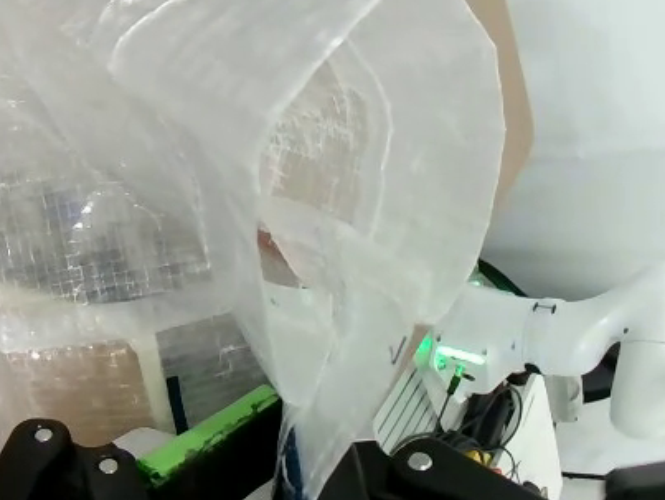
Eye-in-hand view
(1) depth from camera for the spot at (616, 347)
I need it in feet. Format: JSON
Solution: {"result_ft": 2.6}
(2) At what distance from the camera does the spot at (565, 55) appear? I need it in feet. Format: JSON
Solution: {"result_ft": 4.3}
(3) For this image, is the camera closer to the spot at (78, 467) or not, when compared with the spot at (583, 241)? Format: JSON
Solution: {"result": true}
(4) Guess how far the spot at (507, 413) is from the lens. I need it in feet. Format: JSON
Solution: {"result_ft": 3.3}
(5) The spot at (601, 183) is how far from the camera? I need it in feet. Format: JSON
Solution: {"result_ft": 4.9}
(6) Roughly how far is the spot at (616, 347) from the spot at (565, 55) in the actual scene? I need it in feet. Format: JSON
Solution: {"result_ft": 2.7}
(7) What's the camera depth reading for the spot at (644, 109)? I need it in feet. Format: JSON
Solution: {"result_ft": 4.2}
(8) Could you tell me how far apart the spot at (583, 241) and the spot at (601, 183) really are? I need it in feet. Format: JSON
Solution: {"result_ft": 0.7}
